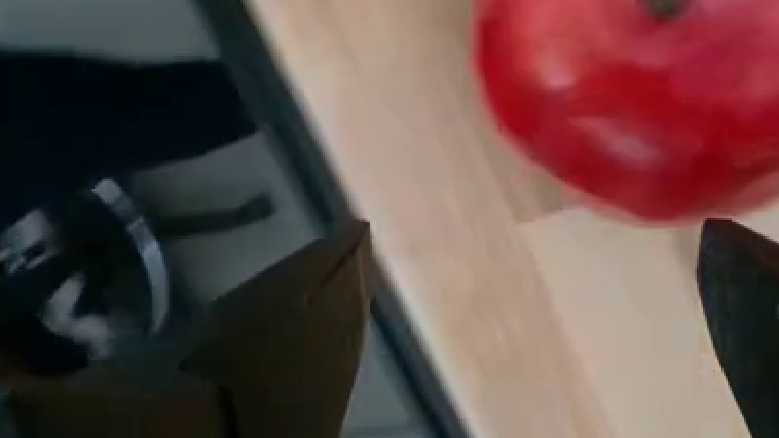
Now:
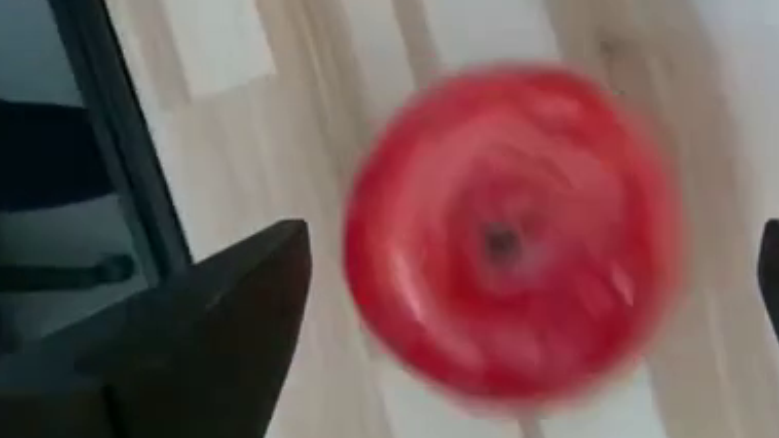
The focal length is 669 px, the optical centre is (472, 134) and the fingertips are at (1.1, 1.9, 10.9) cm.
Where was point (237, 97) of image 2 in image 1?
out of view
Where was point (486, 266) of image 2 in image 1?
[645, 30]
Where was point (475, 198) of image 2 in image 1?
out of view
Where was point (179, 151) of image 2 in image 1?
[292, 34]
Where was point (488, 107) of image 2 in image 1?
out of view
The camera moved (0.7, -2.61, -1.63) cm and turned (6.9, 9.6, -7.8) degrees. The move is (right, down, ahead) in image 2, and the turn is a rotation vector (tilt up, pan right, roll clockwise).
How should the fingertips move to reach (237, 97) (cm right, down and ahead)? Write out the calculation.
Same point in image 1: out of view, so can't triangulate
Estimated depth ≈ 22.0 cm
Right of the camera = (x − centre x) × depth ÷ focal length = (237 − 472) × 22.0 ÷ 669 = -7.7 cm
Down from the camera = (y − centre y) × depth ÷ focal length = (97 − 134) × 22.0 ÷ 669 = -1.2 cm
From the fingertips = (right, down, depth) − fingertips = (-7.7, -1.2, 22.0) − (1.1, 1.9, 10.9) = (-8.8, -3.1, 11.1) cm
Between the fingers? no
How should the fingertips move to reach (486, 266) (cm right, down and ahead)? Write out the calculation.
Same point in image 1: (645, 30)
Lens distortion: small
With the camera's turn undone = (645, 30) rotated by (-6.9, -9.6, 7.8) degrees = (535, 129)
Parallax in y = 129 − 266 = -137 px
Pixels from centre = 129 − 134 = -5 px
Depth = (focal length × move down − pixels from centre × move ahead) ÷ parallax = (669 × (-2.61) − (-5) × (-1.63)) ÷ (-137) = (-1746.09 − 8.15) ÷ (-137) = -1754.24 ÷ (-137) = 12.8 cm
Right of the camera = (x − centre x) × depth ÷ focal length = (486 − 472) × 12.8 ÷ 669 = 0.3 cm
Down from the camera = (y − centre y) × depth ÷ focal length = (266 − 134) × 12.8 ÷ 669 = 2.5 cm
From the fingertips = (right, down, depth) − fingertips = (0.3, 2.5, 12.8) − (1.1, 1.9, 10.9) = (-0.8, 0.6, 1.9) cm
Between the fingers? no
